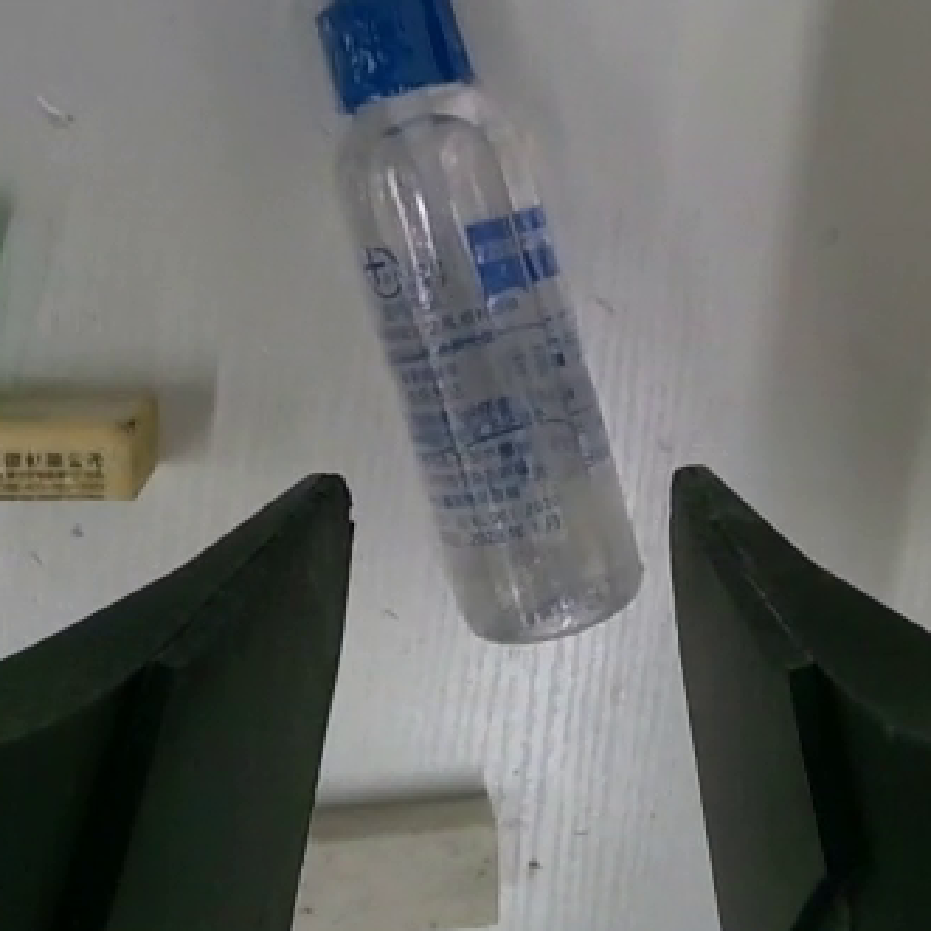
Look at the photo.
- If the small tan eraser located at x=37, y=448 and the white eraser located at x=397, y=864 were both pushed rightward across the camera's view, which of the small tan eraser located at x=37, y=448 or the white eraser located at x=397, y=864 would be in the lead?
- The white eraser.
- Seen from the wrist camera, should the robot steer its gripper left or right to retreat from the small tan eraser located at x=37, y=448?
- Right.
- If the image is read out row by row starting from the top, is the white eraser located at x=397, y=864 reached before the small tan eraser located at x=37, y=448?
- No.
